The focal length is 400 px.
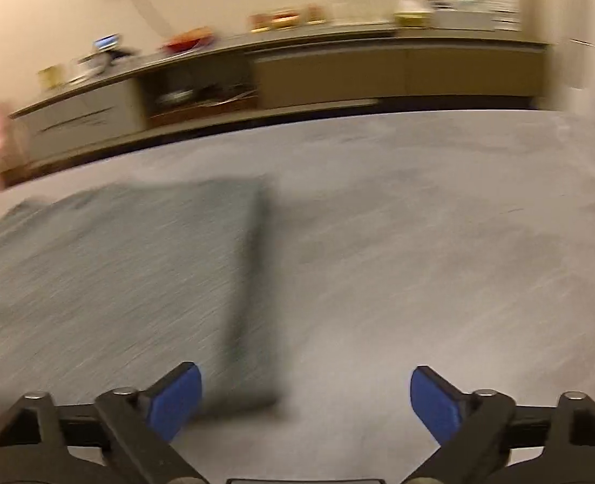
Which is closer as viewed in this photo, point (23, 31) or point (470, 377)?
point (470, 377)

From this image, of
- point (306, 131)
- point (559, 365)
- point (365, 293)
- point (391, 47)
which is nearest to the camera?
point (559, 365)

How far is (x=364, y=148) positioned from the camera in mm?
409

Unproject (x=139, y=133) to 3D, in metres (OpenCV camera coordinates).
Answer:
(-0.632, -0.442, 1.500)

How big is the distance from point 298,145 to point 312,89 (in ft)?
3.59

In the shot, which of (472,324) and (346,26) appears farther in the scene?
(346,26)

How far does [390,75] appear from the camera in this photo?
1.40 meters

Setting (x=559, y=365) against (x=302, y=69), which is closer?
(x=559, y=365)

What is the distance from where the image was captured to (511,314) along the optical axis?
0.21 m

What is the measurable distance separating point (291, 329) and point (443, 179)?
0.21 m

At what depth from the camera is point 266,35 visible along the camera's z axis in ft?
4.85

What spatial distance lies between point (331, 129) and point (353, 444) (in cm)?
36.8

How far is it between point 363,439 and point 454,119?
0.41 m

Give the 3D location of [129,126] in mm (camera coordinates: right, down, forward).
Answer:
(-671, -474, 1483)

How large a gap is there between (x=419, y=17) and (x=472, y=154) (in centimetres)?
141.3

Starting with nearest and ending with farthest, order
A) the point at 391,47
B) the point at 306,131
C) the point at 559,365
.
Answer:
the point at 559,365 → the point at 306,131 → the point at 391,47

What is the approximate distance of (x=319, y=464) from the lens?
0.511 feet

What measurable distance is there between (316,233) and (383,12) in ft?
5.05

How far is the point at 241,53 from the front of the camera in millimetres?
1418

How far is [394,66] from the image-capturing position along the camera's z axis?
137.3 centimetres

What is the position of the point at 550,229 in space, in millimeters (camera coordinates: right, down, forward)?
(198, -14, 273)

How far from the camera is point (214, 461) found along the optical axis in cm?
16.3

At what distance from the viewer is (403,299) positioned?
236 millimetres
